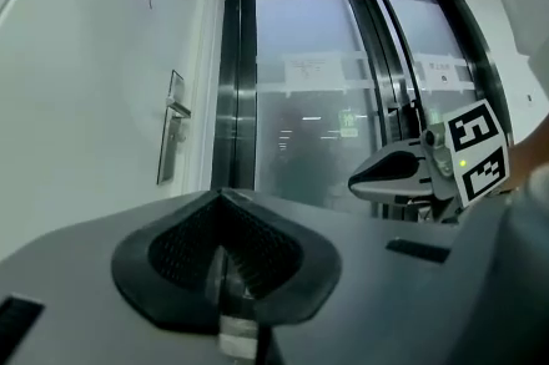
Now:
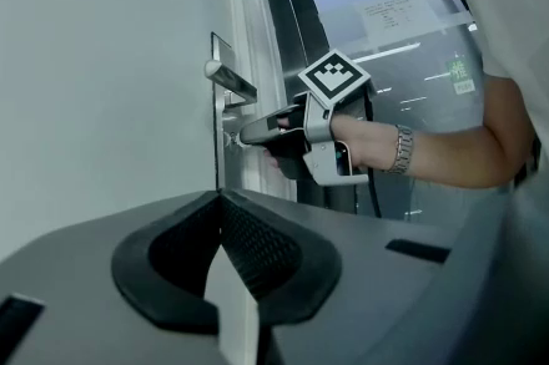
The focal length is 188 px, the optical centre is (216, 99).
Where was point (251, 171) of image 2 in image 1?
[179, 155]
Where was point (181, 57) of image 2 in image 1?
[153, 85]
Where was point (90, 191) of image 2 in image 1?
[109, 147]
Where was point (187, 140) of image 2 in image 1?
[149, 131]
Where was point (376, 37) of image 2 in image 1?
[291, 84]
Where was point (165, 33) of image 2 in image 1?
[148, 71]
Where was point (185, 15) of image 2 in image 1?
[159, 58]
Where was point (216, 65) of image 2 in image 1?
[171, 101]
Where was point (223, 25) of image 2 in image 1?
[181, 61]
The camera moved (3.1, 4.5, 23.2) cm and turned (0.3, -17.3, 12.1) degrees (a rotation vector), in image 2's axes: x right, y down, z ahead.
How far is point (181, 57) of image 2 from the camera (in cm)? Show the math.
Same point in image 1: (153, 85)
Lens distortion: small
With the camera's turn undone = (153, 85) rotated by (-0.3, 17.3, -12.1) degrees = (210, 94)
Shift in y = 94 - 57 = 37 px
Pixels from centre = 94 - 99 = -5 px
Depth = (focal length * move down - pixels from centre * move ahead) / shift = (188 * 4.5 - (-5) * 23.2) / 37 = (846 - (-116)) / 37 = 962 / 37 = 26.0 cm
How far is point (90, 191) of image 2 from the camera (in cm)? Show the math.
Same point in image 1: (109, 147)
Lens distortion: too large to triangulate
Estimated depth ≈ 13.0 cm
